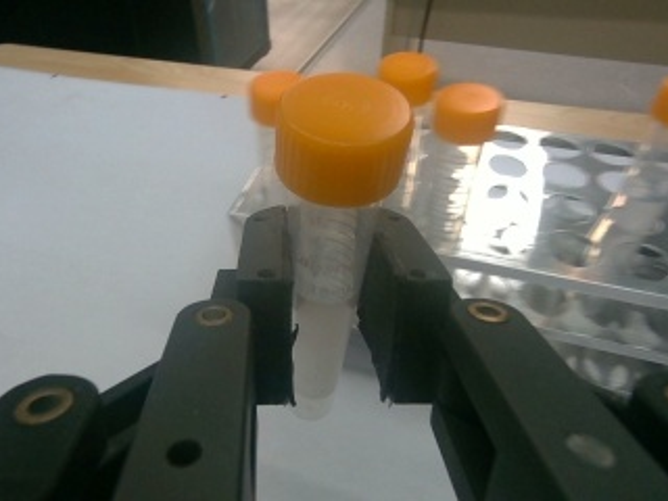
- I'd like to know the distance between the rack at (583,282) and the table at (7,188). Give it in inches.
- 14.4 in
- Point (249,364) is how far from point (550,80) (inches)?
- 89.1 in
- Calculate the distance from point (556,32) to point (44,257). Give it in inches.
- 57.5 in
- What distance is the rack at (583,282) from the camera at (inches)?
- 6.6 in
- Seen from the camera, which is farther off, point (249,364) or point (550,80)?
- point (550,80)
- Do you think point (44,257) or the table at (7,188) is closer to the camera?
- point (44,257)
